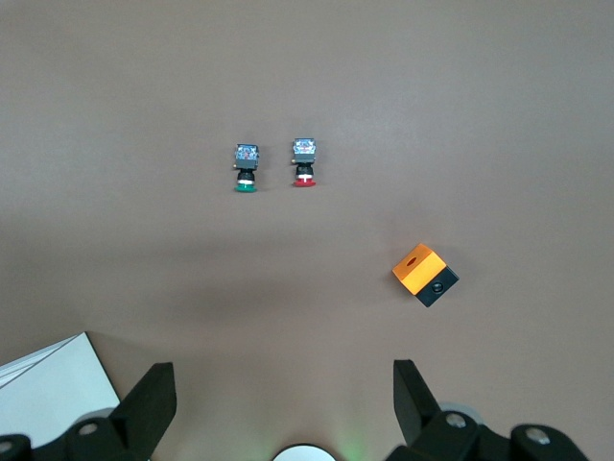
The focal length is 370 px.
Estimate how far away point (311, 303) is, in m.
0.69
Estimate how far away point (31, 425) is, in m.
0.53
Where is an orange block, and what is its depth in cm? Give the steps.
Position in the image: (420, 266)
Edge pixels: (403, 283), (435, 252)
Size in the image = sqrt((435 - 403)^2 + (283 - 252)^2) = 45 px
Real size: about 7.1 cm
Distance = focal length * real size / size in the image = 370 * 7.1 / 45 = 58.4 cm
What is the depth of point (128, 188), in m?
0.66
